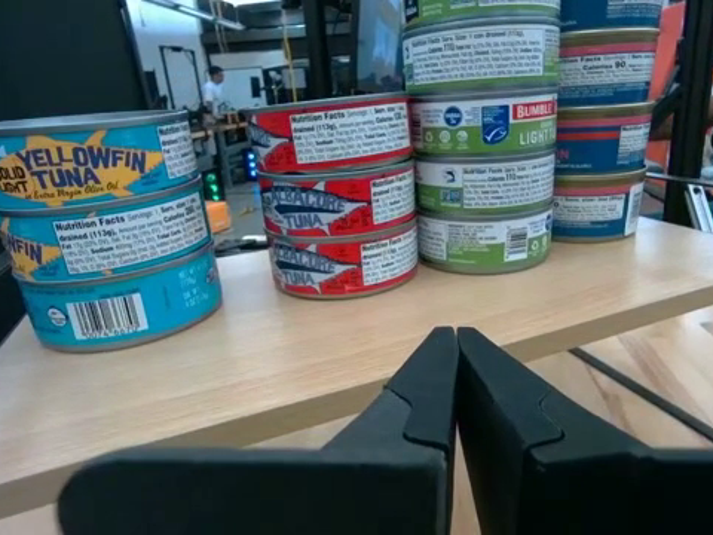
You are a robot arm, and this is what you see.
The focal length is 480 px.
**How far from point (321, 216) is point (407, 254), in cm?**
5.7 centimeters.

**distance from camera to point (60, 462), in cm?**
16.5 centimeters.

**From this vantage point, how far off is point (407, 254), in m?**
0.276 meters.

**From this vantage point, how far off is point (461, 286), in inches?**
10.6 inches.

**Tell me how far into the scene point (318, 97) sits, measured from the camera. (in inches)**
44.6 inches.

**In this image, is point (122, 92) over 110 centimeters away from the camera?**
Yes.

